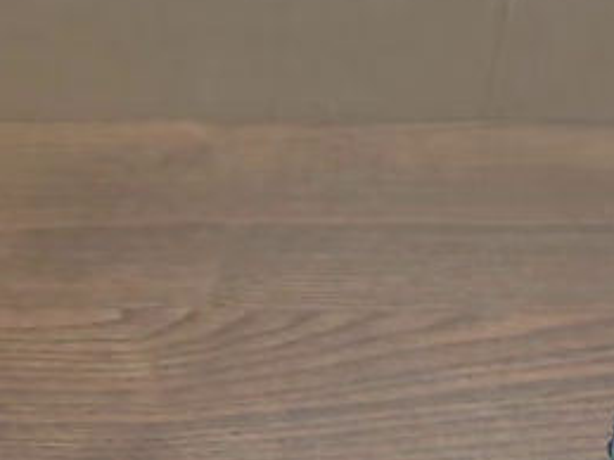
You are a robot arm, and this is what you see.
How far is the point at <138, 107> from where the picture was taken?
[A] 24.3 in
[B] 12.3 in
A

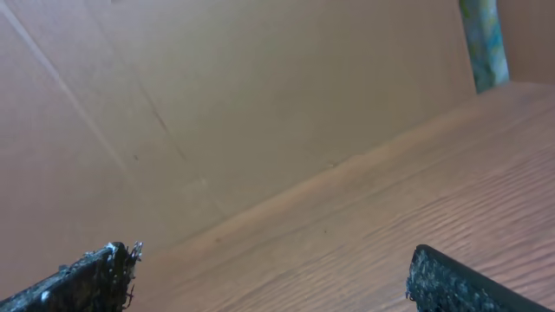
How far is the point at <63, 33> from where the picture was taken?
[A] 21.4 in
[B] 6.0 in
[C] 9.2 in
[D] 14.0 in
A

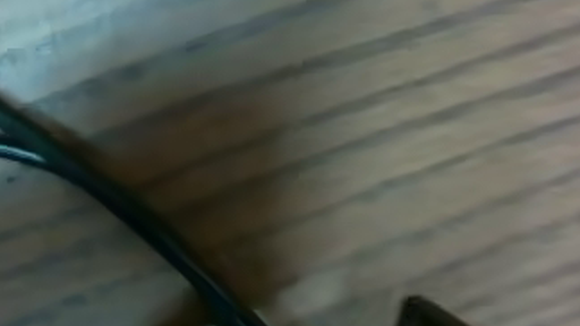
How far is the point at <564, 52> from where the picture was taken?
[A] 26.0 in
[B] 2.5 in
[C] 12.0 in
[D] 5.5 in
D

